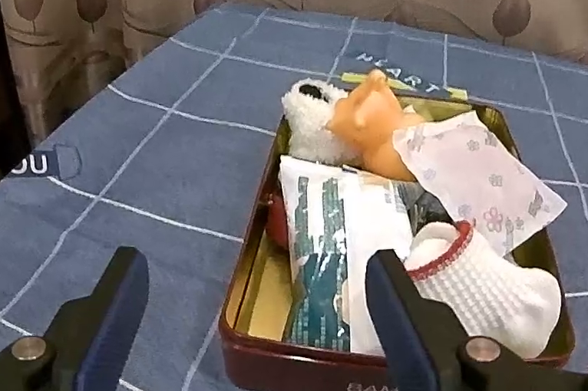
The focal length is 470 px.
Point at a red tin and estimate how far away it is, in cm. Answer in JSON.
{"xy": [318, 375], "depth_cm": 19.5}
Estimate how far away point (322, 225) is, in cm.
25.2
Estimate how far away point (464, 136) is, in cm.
27.5
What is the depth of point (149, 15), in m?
0.694
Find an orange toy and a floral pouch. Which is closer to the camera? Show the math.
Orange toy: at (371, 126), depth ≈ 28.1 cm
Floral pouch: at (479, 175), depth ≈ 25.0 cm
Compare the depths: 25.0 < 28.1
Closer to the camera: floral pouch
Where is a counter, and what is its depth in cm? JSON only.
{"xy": [156, 214], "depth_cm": 32.9}
